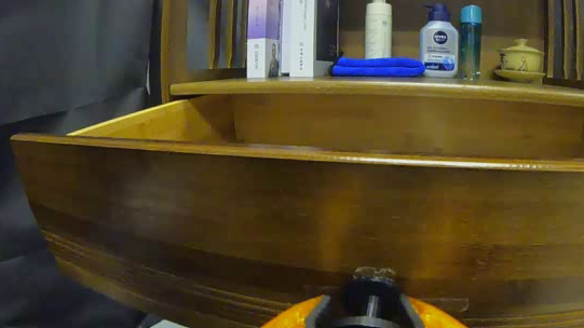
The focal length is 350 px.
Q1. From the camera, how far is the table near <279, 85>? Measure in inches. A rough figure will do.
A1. The table near <279, 85> sits about 14 inches away.

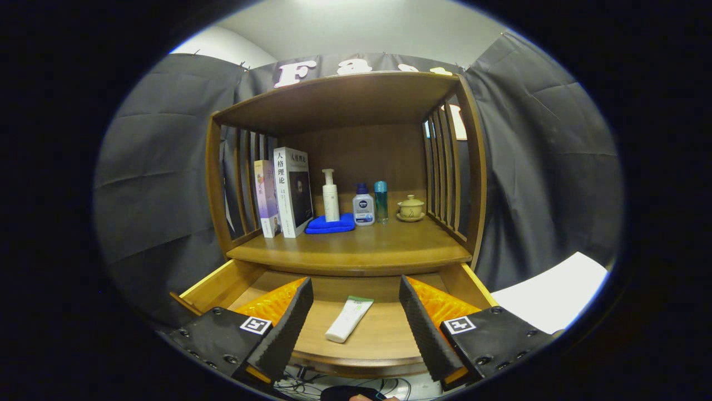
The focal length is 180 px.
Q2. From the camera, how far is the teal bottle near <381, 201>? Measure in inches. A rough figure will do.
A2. The teal bottle near <381, 201> sits about 21 inches away.

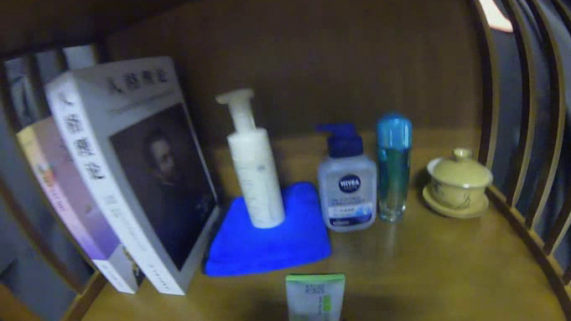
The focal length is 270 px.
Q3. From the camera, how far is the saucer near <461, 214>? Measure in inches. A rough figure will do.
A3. The saucer near <461, 214> sits about 11 inches away.

